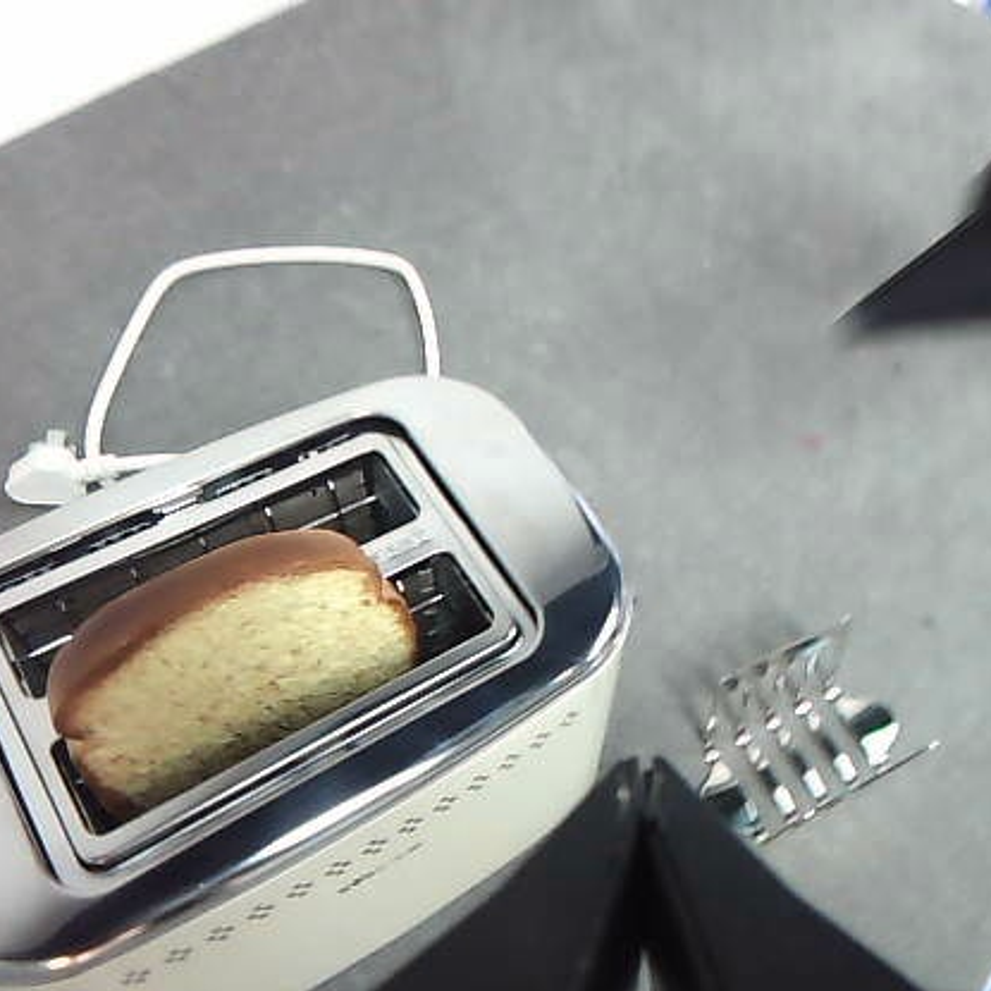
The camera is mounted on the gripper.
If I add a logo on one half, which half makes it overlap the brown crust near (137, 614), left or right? left
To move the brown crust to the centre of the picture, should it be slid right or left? right
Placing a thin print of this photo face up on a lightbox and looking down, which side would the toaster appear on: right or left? left
